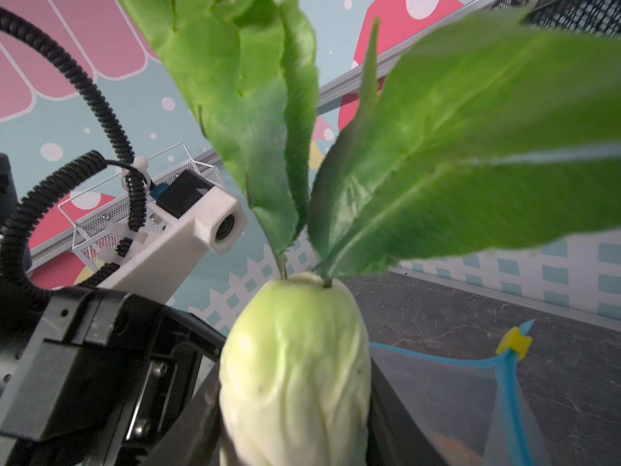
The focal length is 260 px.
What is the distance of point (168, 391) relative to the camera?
123 mm

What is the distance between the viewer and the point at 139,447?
0.11 m

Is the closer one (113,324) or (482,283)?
(113,324)

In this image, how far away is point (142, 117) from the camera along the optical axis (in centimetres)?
53.3

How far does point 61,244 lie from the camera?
457mm

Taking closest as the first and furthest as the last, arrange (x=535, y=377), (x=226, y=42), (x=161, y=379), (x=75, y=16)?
(x=226, y=42) → (x=161, y=379) → (x=535, y=377) → (x=75, y=16)

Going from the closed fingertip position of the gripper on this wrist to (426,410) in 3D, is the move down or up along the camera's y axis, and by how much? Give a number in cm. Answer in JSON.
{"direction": "down", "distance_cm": 18.9}

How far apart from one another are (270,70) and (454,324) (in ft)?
1.74

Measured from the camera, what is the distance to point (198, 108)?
0.228 feet

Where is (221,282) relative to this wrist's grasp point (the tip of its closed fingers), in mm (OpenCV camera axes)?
(-228, 73, 576)

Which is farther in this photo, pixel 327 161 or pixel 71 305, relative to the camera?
pixel 71 305

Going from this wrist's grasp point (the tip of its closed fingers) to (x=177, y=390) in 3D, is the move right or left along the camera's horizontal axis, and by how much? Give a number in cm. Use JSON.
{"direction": "left", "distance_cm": 5.9}

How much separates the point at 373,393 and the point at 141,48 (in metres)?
0.71

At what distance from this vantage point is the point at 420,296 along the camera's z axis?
564mm

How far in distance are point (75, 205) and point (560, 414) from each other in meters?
0.81

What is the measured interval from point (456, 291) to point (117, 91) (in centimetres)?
78.3

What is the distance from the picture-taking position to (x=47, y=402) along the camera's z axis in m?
0.09

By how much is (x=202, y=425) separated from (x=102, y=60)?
677 millimetres

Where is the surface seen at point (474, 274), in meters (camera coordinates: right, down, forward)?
(0.330, 0.078, 0.550)

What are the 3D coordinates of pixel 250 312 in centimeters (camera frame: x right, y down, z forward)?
(-1.7, 2.1, 7.4)

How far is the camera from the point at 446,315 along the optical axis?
504 millimetres

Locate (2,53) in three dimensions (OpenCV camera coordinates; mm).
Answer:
(-525, -287, 402)

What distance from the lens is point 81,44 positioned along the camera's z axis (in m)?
0.46

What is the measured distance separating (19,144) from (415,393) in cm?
77.2

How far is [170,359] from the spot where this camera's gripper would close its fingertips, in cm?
6.9

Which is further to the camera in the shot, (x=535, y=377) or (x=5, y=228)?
(x=535, y=377)

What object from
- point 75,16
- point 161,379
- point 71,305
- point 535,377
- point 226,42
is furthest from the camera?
point 75,16
